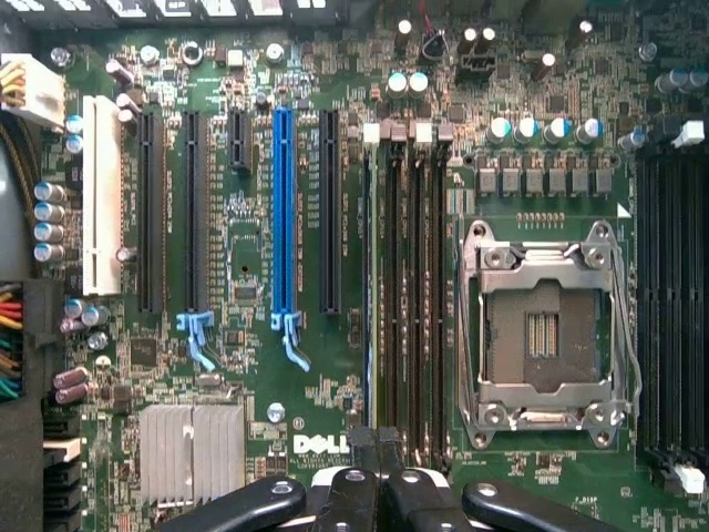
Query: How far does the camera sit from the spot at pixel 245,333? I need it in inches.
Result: roughly 7.9 inches
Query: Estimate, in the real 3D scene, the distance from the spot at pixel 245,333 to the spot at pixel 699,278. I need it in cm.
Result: roughly 20.9 centimetres
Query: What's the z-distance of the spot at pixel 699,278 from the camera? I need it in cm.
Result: roughly 19.6 centimetres
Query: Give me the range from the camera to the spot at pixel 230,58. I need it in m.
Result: roughly 0.199 metres
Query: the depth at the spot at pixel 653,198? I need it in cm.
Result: roughly 19.6 centimetres
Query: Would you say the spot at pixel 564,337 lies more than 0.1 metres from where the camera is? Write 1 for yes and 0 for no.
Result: 1
